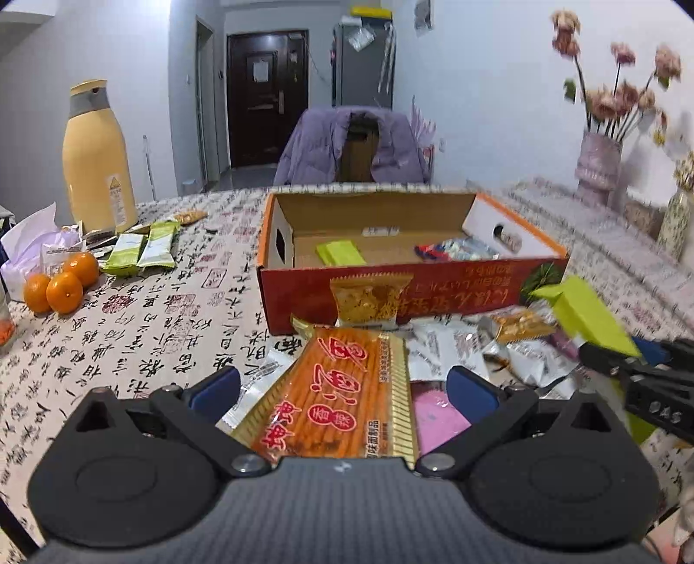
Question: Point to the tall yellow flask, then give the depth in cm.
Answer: column 97, row 160, 41.8 cm

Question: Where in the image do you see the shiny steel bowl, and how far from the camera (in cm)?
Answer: I'd need a view that shows the shiny steel bowl, and this one doesn't.

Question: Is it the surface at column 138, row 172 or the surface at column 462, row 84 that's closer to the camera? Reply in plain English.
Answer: The surface at column 462, row 84 is closer.

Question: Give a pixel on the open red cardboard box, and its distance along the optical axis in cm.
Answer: column 433, row 299, 29.5 cm

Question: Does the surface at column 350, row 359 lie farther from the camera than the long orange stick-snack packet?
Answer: Yes

